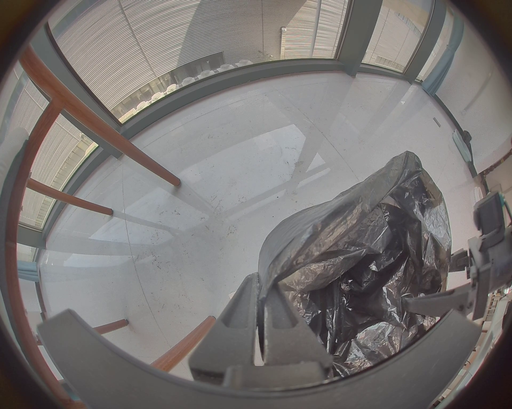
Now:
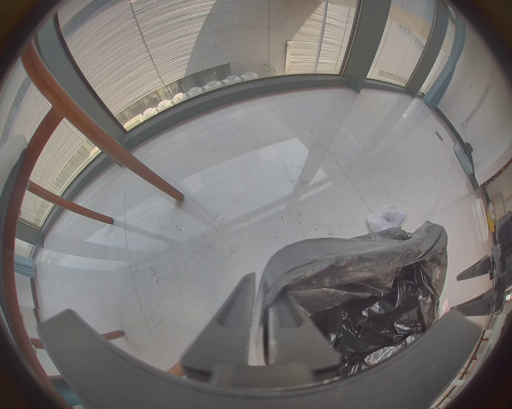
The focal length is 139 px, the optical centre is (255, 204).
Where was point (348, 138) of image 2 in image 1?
[343, 120]
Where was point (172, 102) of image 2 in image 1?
[165, 94]
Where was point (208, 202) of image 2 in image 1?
[205, 186]
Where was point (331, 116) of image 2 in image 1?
[326, 100]
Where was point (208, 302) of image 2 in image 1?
[208, 283]
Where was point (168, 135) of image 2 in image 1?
[163, 125]
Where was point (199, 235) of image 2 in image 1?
[198, 218]
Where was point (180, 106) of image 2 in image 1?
[174, 96]
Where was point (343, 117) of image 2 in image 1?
[338, 100]
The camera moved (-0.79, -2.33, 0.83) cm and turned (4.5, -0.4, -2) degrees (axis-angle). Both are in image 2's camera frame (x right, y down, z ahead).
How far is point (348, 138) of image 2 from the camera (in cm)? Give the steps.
In image 1: (343, 120)
Lens distortion: too large to triangulate
Depth by eye: about 52.8 cm
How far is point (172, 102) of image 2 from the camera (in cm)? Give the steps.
In image 1: (165, 94)
Lens distortion: too large to triangulate
Depth by eye: about 51.4 cm
